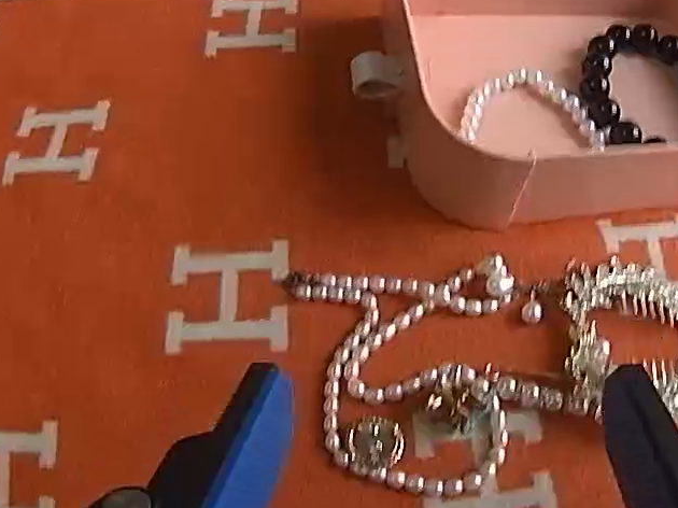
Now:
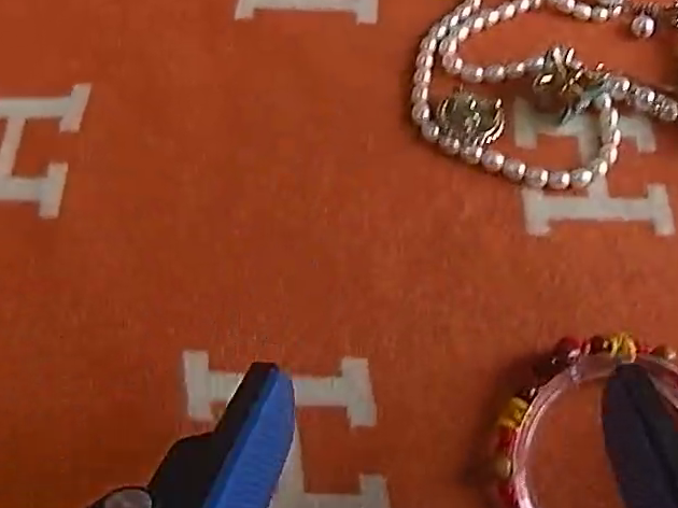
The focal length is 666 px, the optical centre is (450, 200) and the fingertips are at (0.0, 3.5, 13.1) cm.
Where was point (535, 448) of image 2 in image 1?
out of view
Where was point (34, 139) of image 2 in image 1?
[21, 473]
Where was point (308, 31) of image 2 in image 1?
[230, 363]
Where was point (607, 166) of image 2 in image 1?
[496, 466]
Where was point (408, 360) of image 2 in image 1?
out of view
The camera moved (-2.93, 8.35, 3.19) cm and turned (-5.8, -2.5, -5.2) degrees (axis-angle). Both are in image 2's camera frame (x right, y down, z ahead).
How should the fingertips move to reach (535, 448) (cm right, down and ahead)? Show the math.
In image 1: out of view, so can't triangulate
Depth by eye ≈ 15.9 cm
Right of the camera ≈ 2.2 cm
Down from the camera ≈ 6.3 cm
Offset = (right, down, depth) - fingertips = (2.2, 6.3, 15.9) - (0.0, 3.5, 13.1) = (2.2, 2.8, 2.8) cm
Between the fingers? no
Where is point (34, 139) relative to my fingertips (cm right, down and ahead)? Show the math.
In image 1: (21, 473)
Lens distortion: too large to triangulate
Depth by eye ≈ 17.2 cm
Right of the camera ≈ -12.5 cm
Down from the camera ≈ -1.8 cm
Offset = (right, down, depth) - fingertips = (-12.5, -1.8, 17.2) - (0.0, 3.5, 13.1) = (-12.5, -5.3, 4.1) cm
Between the fingers? no
